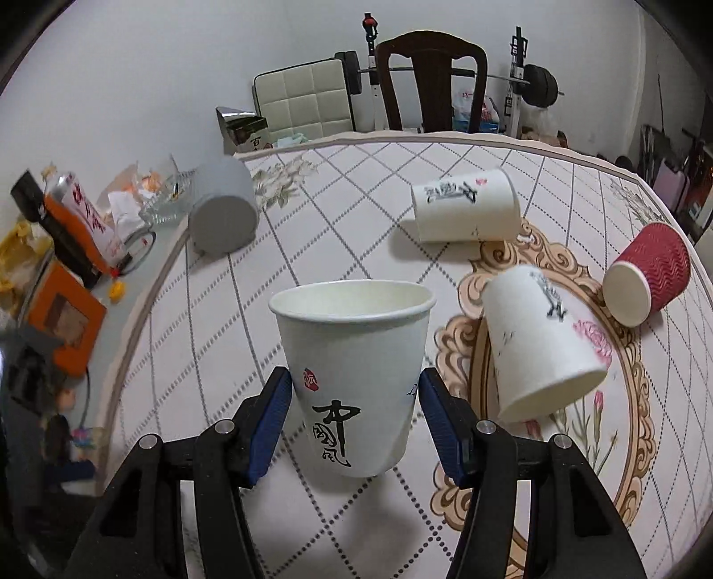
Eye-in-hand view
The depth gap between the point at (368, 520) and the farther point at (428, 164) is 20.4 centimetres.
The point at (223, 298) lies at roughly 24.9 centimetres from the camera.
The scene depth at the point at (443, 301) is 21.3 centimetres.
